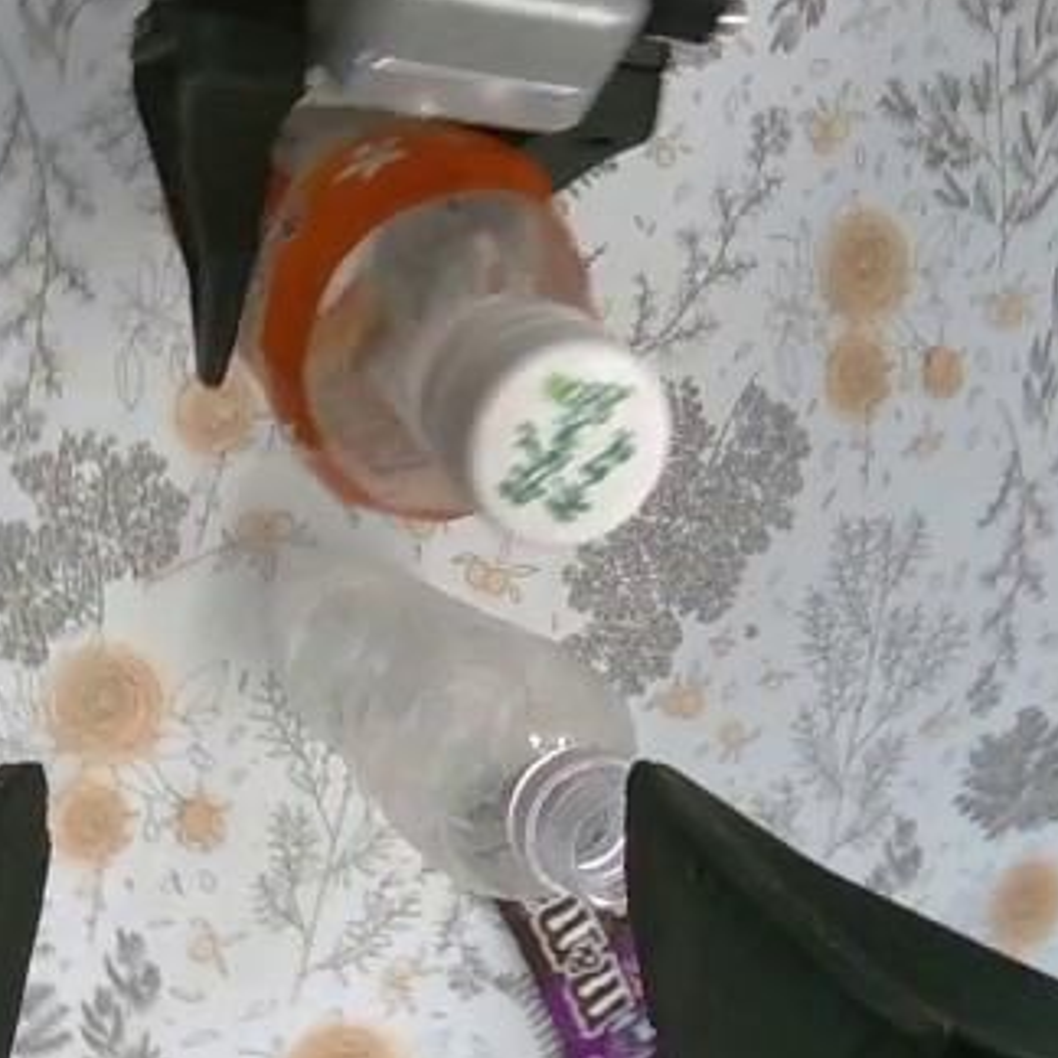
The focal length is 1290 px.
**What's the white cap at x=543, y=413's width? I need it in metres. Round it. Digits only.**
0.04

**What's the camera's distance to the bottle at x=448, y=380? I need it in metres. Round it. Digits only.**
0.18

